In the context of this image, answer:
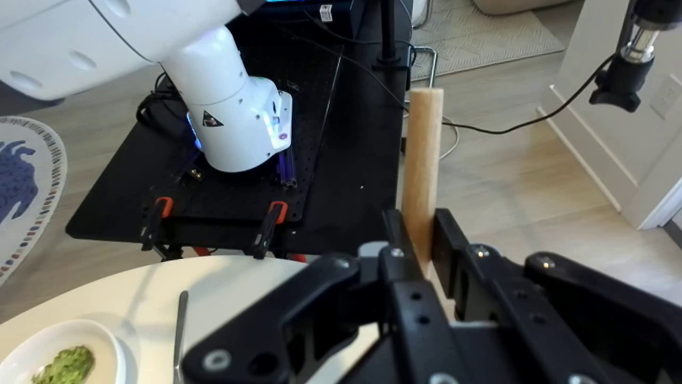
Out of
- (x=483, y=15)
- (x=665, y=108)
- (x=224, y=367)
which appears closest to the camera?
(x=224, y=367)

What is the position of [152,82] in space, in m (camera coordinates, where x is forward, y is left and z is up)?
(2.393, 1.170, 0.671)

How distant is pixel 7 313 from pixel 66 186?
0.652 metres

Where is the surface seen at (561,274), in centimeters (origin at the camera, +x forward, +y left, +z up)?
(11.4, -6.3, -2.4)

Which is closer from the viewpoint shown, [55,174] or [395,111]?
[395,111]

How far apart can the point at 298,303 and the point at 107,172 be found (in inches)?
33.46

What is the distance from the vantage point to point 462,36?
2.340 m

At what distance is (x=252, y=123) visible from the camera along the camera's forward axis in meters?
0.662

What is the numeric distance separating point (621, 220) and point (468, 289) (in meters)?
1.657

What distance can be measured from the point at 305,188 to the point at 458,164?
1179mm

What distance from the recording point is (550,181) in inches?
62.98

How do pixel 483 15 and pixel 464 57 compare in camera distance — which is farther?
pixel 483 15

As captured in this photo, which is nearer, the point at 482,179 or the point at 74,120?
the point at 482,179

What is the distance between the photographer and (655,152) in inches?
50.10

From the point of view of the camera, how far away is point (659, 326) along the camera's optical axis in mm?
93

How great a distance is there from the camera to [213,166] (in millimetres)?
713

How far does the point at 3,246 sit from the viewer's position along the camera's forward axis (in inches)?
67.02

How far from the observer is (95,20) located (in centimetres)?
35.7

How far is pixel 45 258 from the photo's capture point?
5.352 feet

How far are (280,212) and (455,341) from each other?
591mm

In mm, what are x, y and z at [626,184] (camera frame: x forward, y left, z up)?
(1421, -1026, 30)

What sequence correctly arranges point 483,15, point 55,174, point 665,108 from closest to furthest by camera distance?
point 665,108 → point 55,174 → point 483,15

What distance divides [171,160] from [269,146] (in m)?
0.220
